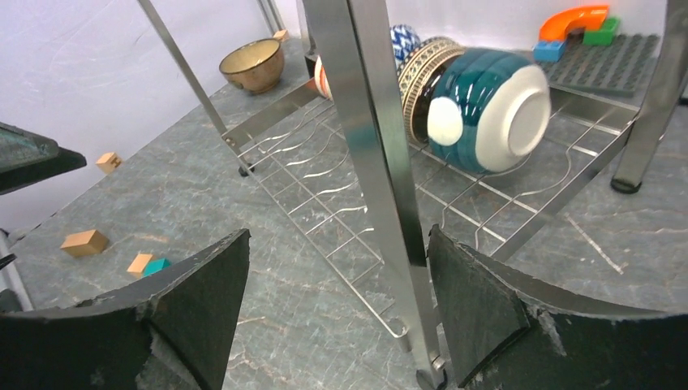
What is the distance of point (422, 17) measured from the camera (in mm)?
634

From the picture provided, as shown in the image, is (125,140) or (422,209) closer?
(422,209)

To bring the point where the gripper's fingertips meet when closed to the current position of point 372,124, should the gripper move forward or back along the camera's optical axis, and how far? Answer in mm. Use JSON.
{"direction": "back", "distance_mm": 47}

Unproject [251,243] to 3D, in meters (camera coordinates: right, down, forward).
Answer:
(-0.110, 0.057, 0.425)

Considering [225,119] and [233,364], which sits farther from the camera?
[225,119]

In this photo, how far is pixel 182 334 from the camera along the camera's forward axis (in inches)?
3.40

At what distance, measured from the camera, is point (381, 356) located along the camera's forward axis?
29.2 cm

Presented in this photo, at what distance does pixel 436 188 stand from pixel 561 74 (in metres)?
0.245

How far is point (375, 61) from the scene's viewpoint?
0.094m

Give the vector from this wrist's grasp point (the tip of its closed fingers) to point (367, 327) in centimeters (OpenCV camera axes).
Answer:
(2.4, 10.1, 16.3)

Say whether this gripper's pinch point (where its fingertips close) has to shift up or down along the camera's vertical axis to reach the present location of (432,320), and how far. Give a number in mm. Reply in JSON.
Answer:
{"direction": "down", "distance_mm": 49}

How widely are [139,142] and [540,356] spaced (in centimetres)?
83.6

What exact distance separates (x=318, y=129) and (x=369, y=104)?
461 millimetres

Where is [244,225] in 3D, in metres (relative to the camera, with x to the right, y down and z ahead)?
(-0.125, 0.038, 0.450)

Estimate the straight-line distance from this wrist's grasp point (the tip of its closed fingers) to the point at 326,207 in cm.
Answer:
27.6

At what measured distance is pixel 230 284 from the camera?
0.399 feet

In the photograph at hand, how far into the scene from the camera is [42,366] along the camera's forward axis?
0.051 metres

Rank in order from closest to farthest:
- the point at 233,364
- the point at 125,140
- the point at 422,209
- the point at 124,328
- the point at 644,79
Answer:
1. the point at 124,328
2. the point at 233,364
3. the point at 422,209
4. the point at 644,79
5. the point at 125,140

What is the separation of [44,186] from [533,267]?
81.1 centimetres

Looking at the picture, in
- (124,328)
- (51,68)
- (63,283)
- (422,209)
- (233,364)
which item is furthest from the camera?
(51,68)

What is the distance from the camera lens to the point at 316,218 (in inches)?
16.59

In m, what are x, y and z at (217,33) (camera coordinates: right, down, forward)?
(-0.286, -0.370, 0.795)

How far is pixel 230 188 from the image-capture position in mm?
513

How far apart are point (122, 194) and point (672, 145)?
29.41 inches

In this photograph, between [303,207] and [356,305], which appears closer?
[356,305]

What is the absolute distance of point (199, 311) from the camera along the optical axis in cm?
9.6

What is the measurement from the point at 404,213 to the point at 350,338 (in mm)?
221
